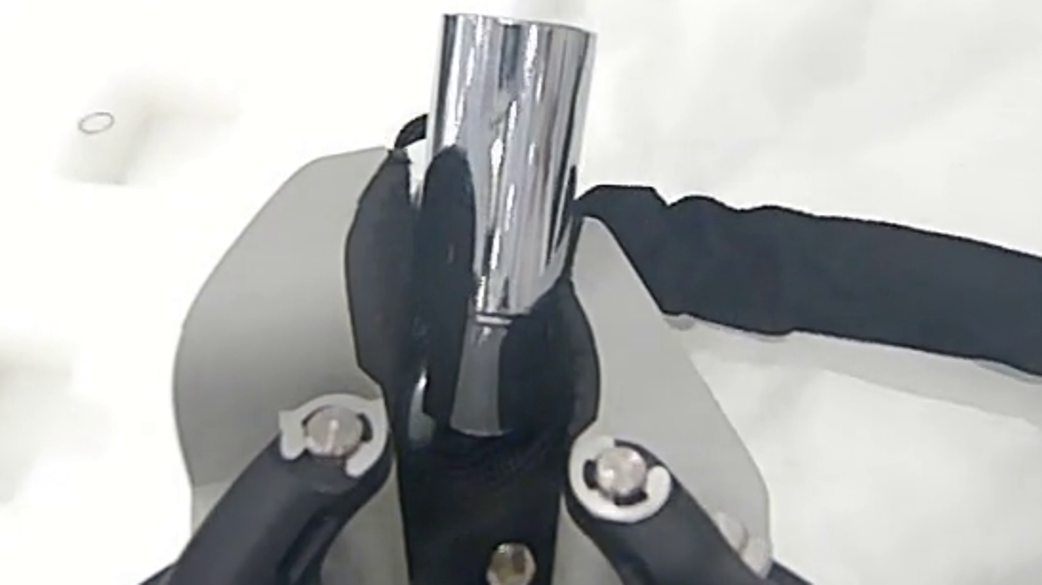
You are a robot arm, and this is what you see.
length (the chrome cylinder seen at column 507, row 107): 5 cm
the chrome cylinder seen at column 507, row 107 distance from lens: 11 cm
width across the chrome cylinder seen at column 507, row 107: 2 cm
